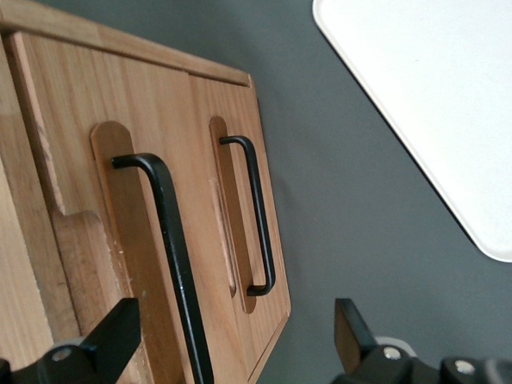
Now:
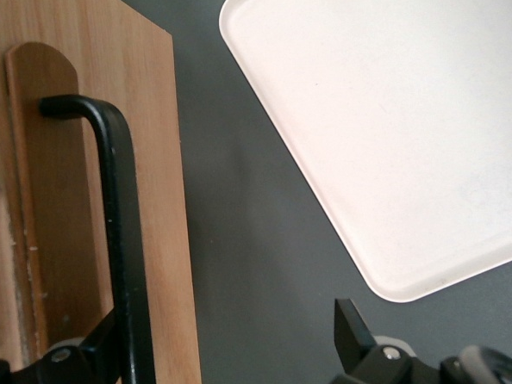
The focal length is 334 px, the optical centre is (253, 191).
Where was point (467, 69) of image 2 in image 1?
out of view
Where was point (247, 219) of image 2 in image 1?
[350, 195]
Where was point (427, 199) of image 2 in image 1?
out of view
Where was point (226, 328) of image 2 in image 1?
[333, 295]
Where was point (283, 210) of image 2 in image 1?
[386, 184]
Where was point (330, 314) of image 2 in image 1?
[437, 276]
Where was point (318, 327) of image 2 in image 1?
[425, 289]
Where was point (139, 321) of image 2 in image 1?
on the gripper
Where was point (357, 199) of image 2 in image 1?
[463, 167]
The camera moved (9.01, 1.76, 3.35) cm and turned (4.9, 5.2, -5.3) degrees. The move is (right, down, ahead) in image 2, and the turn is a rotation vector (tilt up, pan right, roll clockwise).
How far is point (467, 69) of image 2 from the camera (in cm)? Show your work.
Match in image 1: out of view, so can't triangulate
Depth by eye ~ 31.5 cm
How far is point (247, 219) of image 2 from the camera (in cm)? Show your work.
Match in image 1: (350, 195)
Lens distortion: small
Without the rotation = (350, 195) rotated by (-4.9, -5.2, 5.3) degrees = (316, 231)
Parallax in x = 316 - 247 = 69 px
Pixels from centre = 316 - 253 = 63 px
Depth = (focal length * move right - pixels from centre * move ahead) / parallax = (334 * 9.01 - 63 * 3.35) / 69 = (3009.34 - 211.05) / 69 = 2798.29 / 69 = 40.6 cm
